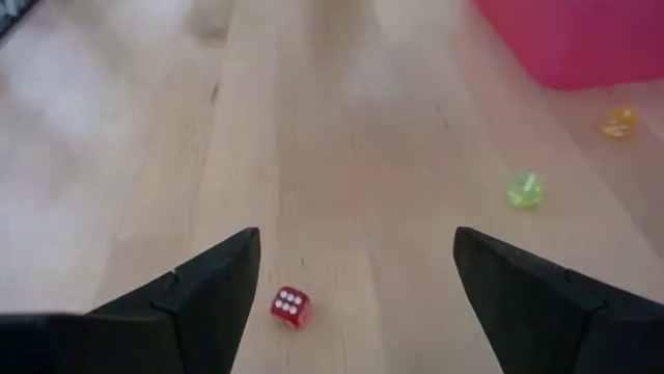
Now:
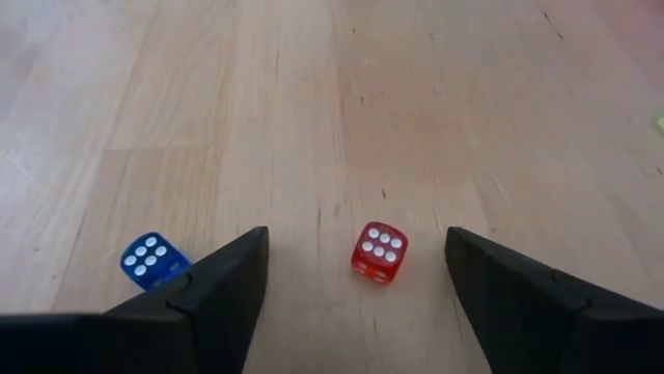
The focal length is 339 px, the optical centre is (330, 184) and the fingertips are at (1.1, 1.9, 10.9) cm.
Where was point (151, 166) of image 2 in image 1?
[146, 251]
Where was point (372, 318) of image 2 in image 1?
[287, 355]
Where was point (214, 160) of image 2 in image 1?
[188, 244]
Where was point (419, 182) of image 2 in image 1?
[327, 251]
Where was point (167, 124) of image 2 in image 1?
[158, 217]
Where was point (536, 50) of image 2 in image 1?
[427, 138]
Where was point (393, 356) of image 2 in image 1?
out of view
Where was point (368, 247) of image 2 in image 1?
[279, 304]
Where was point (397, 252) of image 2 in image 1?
[298, 307]
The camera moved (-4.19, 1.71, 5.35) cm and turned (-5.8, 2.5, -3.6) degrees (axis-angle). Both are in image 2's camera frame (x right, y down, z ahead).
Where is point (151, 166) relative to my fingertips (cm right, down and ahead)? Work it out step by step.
In image 1: (146, 251)
Lens distortion: small
With the camera's turn undone = (146, 251) rotated by (5.8, -2.5, 3.6) degrees = (126, 205)
Shift in y = 205 - 166 = 39 px
Pixels from centre = 205 - 184 = 21 px
Depth = (focal length × move down - pixels from centre × move ahead) / shift = (339 × 1.71 - 21 × 5.35) / 39 = (579.69 - 112.35) / 39 = 467.34 / 39 = 12.0 cm
Right of the camera = (x - centre x) × depth / focal length = (151 - 330) × 12.0 / 339 = -6.3 cm
Down from the camera = (y - centre y) × depth / focal length = (166 - 184) × 12.0 / 339 = -0.6 cm
Offset = (right, down, depth) - fingertips = (-6.3, -0.6, 12.0) - (1.1, 1.9, 10.9) = (-7.4, -2.5, 1.1) cm
Between the fingers? no
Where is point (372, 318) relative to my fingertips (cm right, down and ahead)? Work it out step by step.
In image 1: (287, 355)
Lens distortion: small
With the camera's turn undone = (287, 355) rotated by (5.8, -2.5, 3.6) degrees = (265, 312)
Shift in x = 265 - 372 = -107 px
Pixels from centre = 265 - 330 = -65 px
Depth = (focal length × move right - pixels from centre × move ahead) / shift = (339 × (-4.19) - (-65) × 5.35) / (-107) = (-1420.41 - (-347.75)) / (-107) = -1072.66 / (-107) = 10.0 cm
Right of the camera = (x - centre x) × depth / focal length = (372 - 330) × 10.0 / 339 = 1.2 cm
Down from the camera = (y - centre y) × depth / focal length = (318 - 184) × 10.0 / 339 = 4.0 cm
Offset = (right, down, depth) - fingertips = (1.2, 4.0, 10.0) - (1.1, 1.9, 10.9) = (0.1, 2.1, -0.9) cm
Between the fingers? maybe
